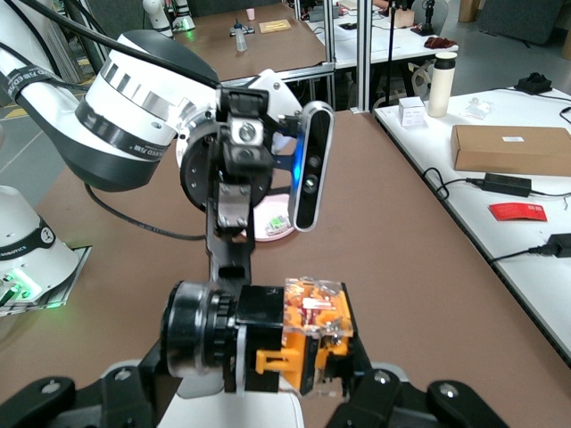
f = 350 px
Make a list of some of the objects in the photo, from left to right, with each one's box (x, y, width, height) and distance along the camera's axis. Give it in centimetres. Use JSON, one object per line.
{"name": "small white box", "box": [399, 97, 26, 31], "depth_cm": 123.4}
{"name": "brown cardboard box", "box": [451, 125, 120, 52], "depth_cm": 93.9}
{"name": "clear plastic bag", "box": [459, 97, 33, 23], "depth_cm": 127.0}
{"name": "black power adapter", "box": [467, 173, 65, 24], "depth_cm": 89.9}
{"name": "red packet", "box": [489, 202, 58, 19], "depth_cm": 83.5}
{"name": "black power adapter", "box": [514, 72, 37, 23], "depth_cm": 132.4}

